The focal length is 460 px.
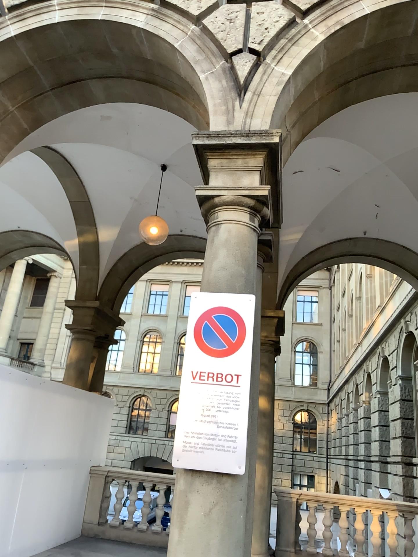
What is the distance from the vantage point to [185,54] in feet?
12.0

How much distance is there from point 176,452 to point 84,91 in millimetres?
3757

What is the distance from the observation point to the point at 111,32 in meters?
3.98

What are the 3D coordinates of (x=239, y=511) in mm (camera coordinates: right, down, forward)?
(198, 1514, 2945)

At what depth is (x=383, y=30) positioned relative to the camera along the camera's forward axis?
3.77 m

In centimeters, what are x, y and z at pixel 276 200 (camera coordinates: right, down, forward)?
(54, -57, 367)

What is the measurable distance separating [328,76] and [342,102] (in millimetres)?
385

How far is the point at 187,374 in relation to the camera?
2.69m

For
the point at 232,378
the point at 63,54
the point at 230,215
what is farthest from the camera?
the point at 63,54

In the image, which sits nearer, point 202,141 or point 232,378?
point 232,378

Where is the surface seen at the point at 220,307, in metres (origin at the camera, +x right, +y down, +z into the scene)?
(0.07, 0.21, 2.80)

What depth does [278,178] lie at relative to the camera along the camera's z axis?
3693 mm

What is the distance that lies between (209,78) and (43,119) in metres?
2.22

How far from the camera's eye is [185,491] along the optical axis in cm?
249

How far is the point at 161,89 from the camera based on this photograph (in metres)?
4.49

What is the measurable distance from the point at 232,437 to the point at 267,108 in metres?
2.26

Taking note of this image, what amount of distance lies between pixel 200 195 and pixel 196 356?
3.67 ft

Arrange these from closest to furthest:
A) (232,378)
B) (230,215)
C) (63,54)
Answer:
(232,378) → (230,215) → (63,54)

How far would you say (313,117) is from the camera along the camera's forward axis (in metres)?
4.25

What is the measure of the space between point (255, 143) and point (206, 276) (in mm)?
981

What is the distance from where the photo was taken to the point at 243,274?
3010mm

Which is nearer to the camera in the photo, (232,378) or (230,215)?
(232,378)
